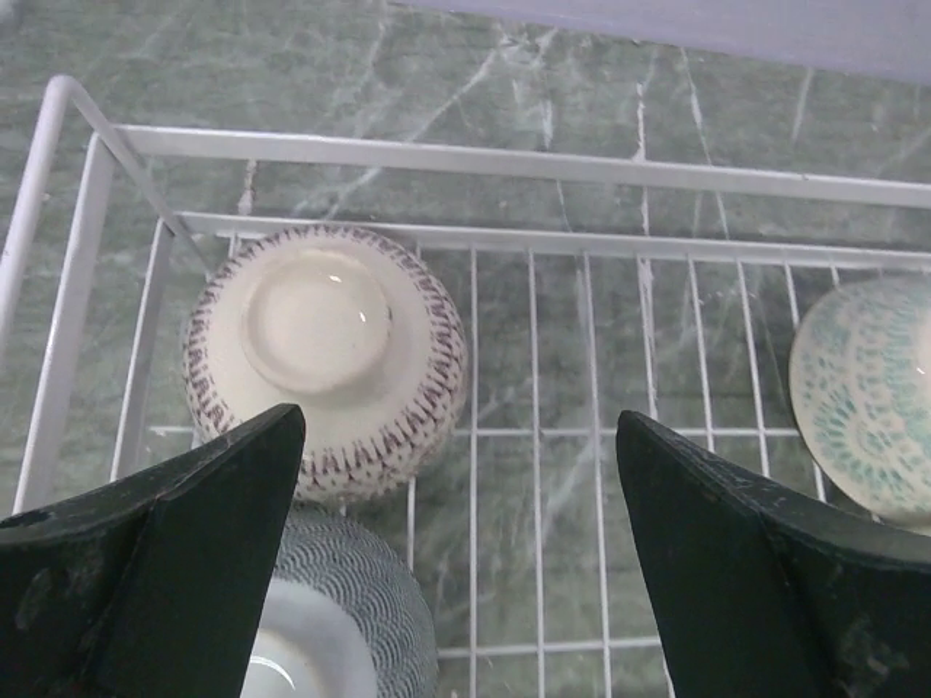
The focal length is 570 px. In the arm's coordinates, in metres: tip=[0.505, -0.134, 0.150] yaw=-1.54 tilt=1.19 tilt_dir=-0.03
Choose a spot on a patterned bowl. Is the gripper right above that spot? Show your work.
Patterned bowl: pixel (328, 320)
Spot straight below the gripper: (430, 477)
Gap right in the picture: about -0.041 m
Gap up in the picture: about 0.037 m
Picture right, in the arm's axes = (cos(yaw), sin(yaw)) = (cos(-1.54), sin(-1.54)) = (0.031, -1.000)
Picture up, in the arm's axes = (-sin(yaw), cos(yaw)) = (1.000, 0.031)
Move = gap right * picture right + gap up * picture up = -0.041 * (0.031, -1.000) + 0.037 * (1.000, 0.031) = (0.036, 0.042) m
New position = tip + move = (0.505, -0.134) + (0.036, 0.042) = (0.541, -0.092) m
Distance to move = sqrt(0.036^2 + 0.042^2) = 0.055 m
Lined up (within 0.02 m)? 0.055 >= 0.02, so no
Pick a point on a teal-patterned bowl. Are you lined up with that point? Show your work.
Teal-patterned bowl: pixel (861, 348)
Spot straight below the gripper: (430, 477)
Gap right in the picture: about 0.174 m
Gap up in the picture: about 0.047 m
Picture right, in the arm's axes = (cos(yaw), sin(yaw)) = (cos(-1.54), sin(-1.54)) = (0.031, -1.000)
Picture up, in the arm's axes = (-sin(yaw), cos(yaw)) = (1.000, 0.031)
Move = gap right * picture right + gap up * picture up = 0.174 * (0.031, -1.000) + 0.047 * (1.000, 0.031) = (0.052, -0.173) m
New position = tip + move = (0.505, -0.134) + (0.052, -0.173) = (0.557, -0.307) m
Distance to move = sqrt(0.052^2 + (-0.173)^2) = 0.181 m
Lined up (within 0.02 m)? 0.181 >= 0.02, so no
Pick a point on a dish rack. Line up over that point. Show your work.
Dish rack: pixel (114, 146)
Spot straight below the gripper: (430, 477)
Gap right in the picture: about -0.113 m
Gap up in the picture: about 0.092 m
Picture right, in the arm's axes = (cos(yaw), sin(yaw)) = (cos(-1.54), sin(-1.54)) = (0.031, -1.000)
Picture up, in the arm's axes = (-sin(yaw), cos(yaw)) = (1.000, 0.031)
Move = gap right * picture right + gap up * picture up = -0.113 * (0.031, -1.000) + 0.092 * (1.000, 0.031) = (0.088, 0.116) m
New position = tip + move = (0.505, -0.134) + (0.088, 0.116) = (0.593, -0.018) m
Distance to move = sqrt(0.088^2 + 0.116^2) = 0.146 m
Lined up before moving (within 0.02 m)? 0.146 >= 0.02, so no
